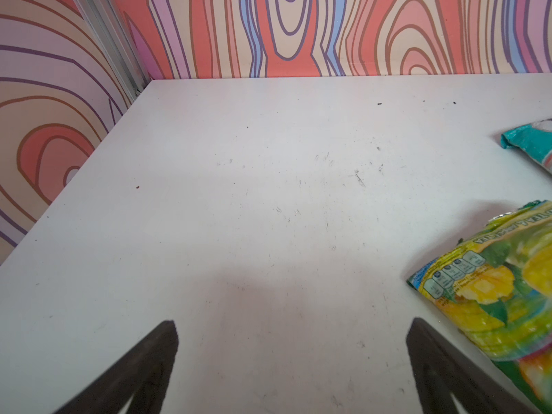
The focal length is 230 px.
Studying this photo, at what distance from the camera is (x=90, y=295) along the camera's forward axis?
0.600 feet

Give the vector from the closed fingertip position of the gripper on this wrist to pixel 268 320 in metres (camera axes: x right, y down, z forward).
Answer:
(-0.009, 0.023, 0.065)

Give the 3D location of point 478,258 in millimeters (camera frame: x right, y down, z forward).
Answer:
(135, 32, 147)

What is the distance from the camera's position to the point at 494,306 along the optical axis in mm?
128

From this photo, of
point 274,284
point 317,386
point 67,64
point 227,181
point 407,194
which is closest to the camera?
point 317,386

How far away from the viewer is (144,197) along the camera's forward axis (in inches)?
9.35

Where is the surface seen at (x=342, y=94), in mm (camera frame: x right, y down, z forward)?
(96, -151, 324)

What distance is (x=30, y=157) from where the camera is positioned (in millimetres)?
284

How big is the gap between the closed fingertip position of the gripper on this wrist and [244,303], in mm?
80

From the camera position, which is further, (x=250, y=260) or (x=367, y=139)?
(x=367, y=139)

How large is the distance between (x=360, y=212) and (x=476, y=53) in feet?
1.19

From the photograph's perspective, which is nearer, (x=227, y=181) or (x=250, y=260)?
(x=250, y=260)

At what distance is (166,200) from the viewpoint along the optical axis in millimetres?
232

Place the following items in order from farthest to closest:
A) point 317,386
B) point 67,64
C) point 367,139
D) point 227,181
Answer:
point 67,64, point 367,139, point 227,181, point 317,386

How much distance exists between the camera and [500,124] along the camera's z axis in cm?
25.8

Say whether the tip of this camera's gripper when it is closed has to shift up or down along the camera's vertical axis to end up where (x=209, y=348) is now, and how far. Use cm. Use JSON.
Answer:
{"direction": "down", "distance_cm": 3.6}

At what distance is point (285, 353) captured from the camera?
14.7 centimetres

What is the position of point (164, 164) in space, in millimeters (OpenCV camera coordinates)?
(-123, -45, 265)

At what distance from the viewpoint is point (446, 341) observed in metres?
0.08

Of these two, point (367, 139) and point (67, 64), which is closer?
point (367, 139)

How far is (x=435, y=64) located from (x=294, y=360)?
0.45 m

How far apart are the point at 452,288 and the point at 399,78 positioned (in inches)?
12.27

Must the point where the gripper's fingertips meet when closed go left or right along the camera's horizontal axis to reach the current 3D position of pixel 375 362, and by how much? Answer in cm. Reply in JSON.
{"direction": "right", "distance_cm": 5.6}

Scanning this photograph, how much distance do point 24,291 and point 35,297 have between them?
0.01m

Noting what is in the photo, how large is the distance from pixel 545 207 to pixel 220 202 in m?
0.25

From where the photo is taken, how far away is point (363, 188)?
0.22 meters

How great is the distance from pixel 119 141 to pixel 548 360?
0.41m
